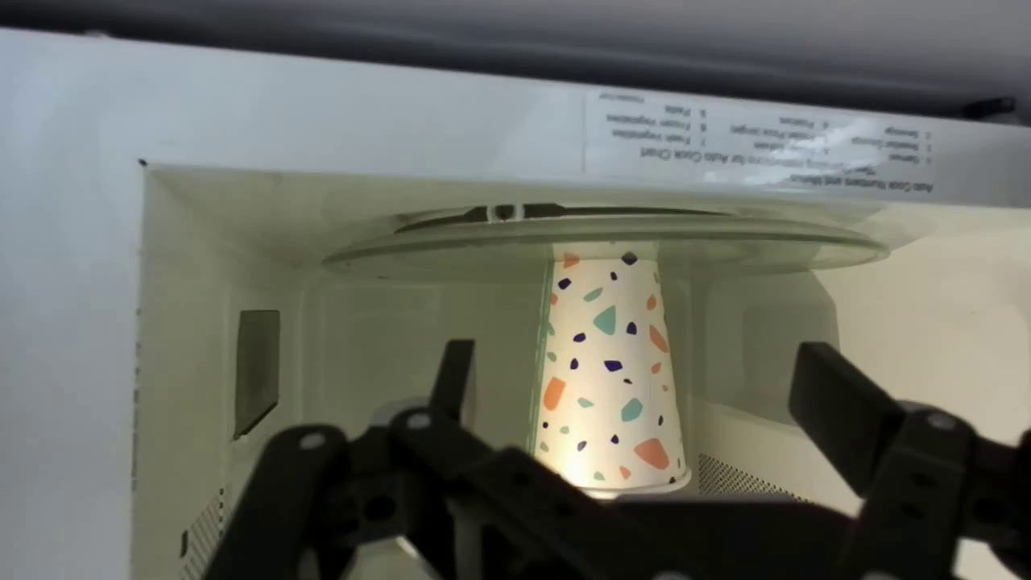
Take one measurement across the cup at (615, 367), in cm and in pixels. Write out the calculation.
Actual size ~ 6.4 cm
Edges: (540, 375), (671, 362)
Size in pixels = sqrt((671 - 540)**2 + (375 - 362)**2) = 132 px
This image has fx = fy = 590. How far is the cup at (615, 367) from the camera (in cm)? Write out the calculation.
Distance = focal length * actual size / size in pixels = 590 * 6.4 / 132 = 28.6 cm
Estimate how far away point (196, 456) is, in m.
0.185
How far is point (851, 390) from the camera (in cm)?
13.1
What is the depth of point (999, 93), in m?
0.217
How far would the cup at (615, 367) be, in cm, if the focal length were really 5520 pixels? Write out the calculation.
Distance = focal length * actual size / size in pixels = 5520 * 6.4 / 132 = 267.6 cm
